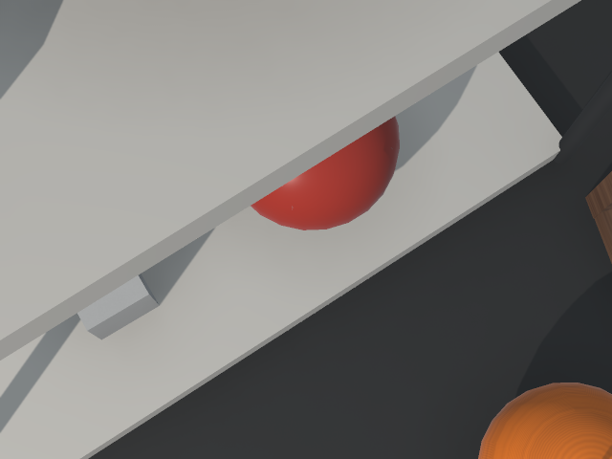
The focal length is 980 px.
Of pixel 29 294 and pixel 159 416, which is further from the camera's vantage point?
pixel 159 416

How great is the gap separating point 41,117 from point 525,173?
1.036 feet

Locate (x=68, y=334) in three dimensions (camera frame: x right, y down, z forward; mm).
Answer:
(-116, 51, 482)

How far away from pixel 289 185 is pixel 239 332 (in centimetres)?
8.9

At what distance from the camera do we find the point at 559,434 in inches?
16.32

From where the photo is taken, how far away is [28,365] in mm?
478

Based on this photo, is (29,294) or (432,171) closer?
(29,294)

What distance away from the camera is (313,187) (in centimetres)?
43.1

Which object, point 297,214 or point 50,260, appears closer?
point 50,260

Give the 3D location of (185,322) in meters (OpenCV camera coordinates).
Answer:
(-0.059, 0.046, 0.483)

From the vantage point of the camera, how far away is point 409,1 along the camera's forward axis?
249mm

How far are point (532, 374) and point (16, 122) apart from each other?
12.85 inches

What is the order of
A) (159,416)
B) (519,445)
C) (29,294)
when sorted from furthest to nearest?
(159,416), (519,445), (29,294)

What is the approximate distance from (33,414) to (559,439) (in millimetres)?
245

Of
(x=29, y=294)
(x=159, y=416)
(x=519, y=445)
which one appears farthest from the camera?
(x=159, y=416)

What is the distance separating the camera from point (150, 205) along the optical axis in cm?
23.6

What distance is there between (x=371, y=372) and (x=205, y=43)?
0.28 metres

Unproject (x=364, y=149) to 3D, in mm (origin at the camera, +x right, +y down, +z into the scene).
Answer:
(26, -35, 432)

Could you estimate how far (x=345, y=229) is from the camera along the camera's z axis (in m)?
0.49

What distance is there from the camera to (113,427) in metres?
0.47

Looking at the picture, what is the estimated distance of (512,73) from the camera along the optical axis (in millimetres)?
514

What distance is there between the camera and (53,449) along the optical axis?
46.9 centimetres

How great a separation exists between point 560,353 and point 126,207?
0.32m
